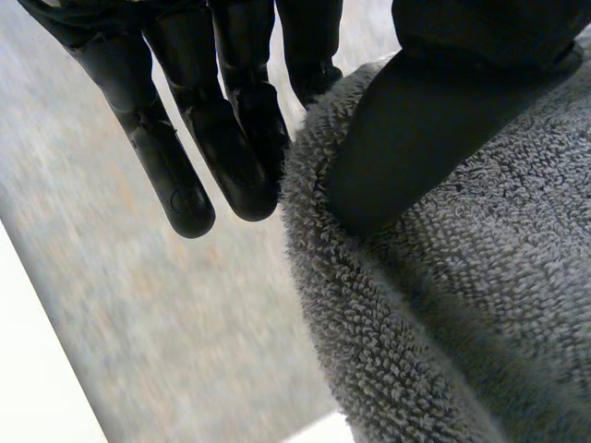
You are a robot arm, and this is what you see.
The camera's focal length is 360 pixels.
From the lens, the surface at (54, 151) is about 70 cm away.
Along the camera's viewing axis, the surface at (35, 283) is 68 cm out.
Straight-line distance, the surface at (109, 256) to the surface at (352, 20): 73 cm.
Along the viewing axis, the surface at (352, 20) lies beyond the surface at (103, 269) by 11 cm.
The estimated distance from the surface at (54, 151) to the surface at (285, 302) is 54 cm.
